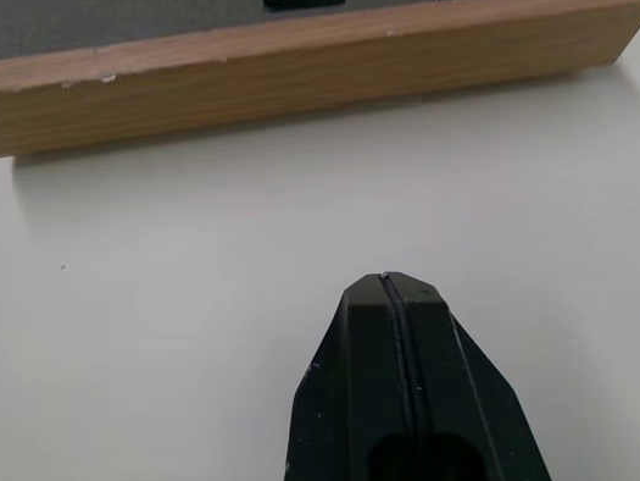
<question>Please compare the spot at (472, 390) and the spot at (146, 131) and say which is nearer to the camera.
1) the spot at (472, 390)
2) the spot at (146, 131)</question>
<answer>1) the spot at (472, 390)</answer>
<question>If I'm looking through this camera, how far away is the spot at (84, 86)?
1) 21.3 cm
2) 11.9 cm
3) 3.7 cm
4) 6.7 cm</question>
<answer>2) 11.9 cm</answer>
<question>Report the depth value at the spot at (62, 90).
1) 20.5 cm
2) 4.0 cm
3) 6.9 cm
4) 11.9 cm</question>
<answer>4) 11.9 cm</answer>
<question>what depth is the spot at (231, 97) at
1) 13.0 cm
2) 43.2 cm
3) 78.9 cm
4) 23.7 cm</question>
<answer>1) 13.0 cm</answer>
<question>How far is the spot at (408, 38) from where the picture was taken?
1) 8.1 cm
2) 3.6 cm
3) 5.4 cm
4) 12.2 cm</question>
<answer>4) 12.2 cm</answer>
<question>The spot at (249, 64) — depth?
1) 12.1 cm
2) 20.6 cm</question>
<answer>1) 12.1 cm</answer>
